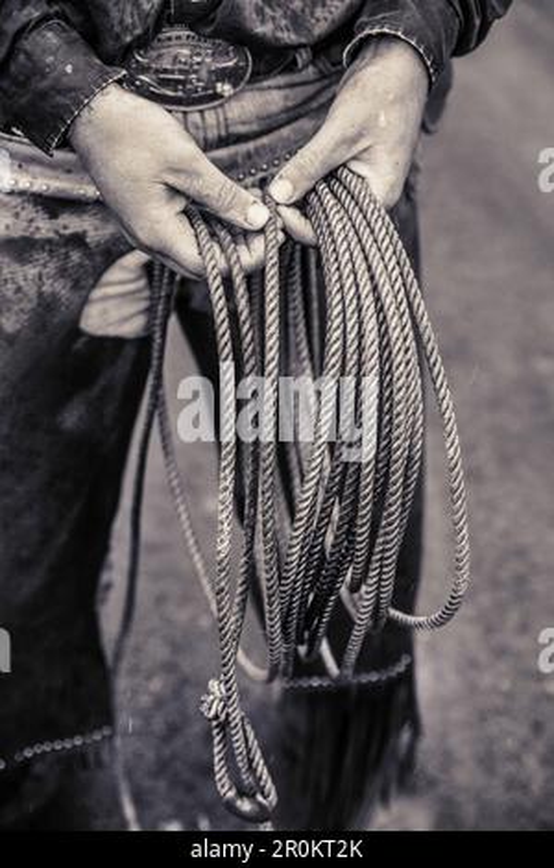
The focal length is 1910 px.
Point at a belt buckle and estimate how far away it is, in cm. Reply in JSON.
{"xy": [189, 71], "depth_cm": 152.1}
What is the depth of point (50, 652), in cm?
182.3
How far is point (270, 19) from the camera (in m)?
1.502
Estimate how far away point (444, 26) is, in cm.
153.8
